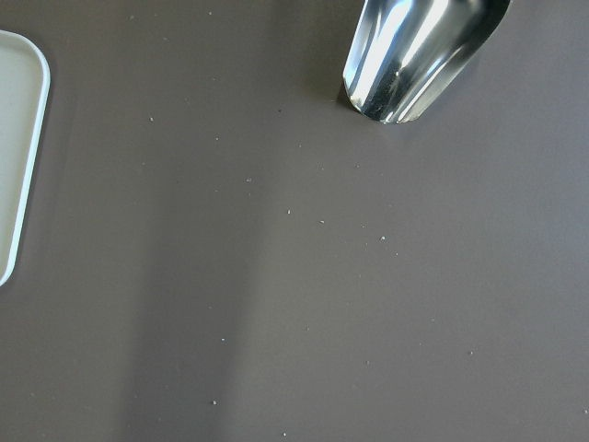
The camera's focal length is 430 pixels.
Depth estimate for pixel (98,299), please. [millimeters] Just the number.
364

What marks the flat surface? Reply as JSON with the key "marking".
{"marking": "small pale specks"}

Guess how far the metal scoop at (420,55) is from the lens. [millimeters] Just the number.
321

Give me the direct distance from pixel (289,29) to pixel (98,299). [millimeters] Just the number.
278

How far off is pixel (228,267) from the metal scoop at (420,55)? [millimeters] Just the number.
225

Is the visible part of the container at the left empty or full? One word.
Empty

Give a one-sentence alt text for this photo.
A shiny metal scoop and the edge of a white tray on a dark grey surface dotted with crumbs.

